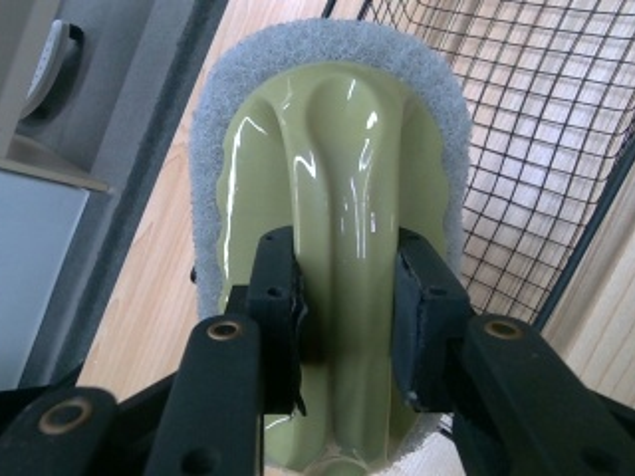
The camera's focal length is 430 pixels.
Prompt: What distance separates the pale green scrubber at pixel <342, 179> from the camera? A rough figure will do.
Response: About 9 centimeters

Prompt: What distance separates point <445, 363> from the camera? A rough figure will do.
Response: About 8 centimeters

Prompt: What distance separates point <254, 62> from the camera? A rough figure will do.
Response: About 11 centimeters

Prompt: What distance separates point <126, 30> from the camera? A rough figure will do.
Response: About 147 centimeters

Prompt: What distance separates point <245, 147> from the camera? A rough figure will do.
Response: About 10 centimeters

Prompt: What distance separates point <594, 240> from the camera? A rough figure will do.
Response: About 24 centimeters

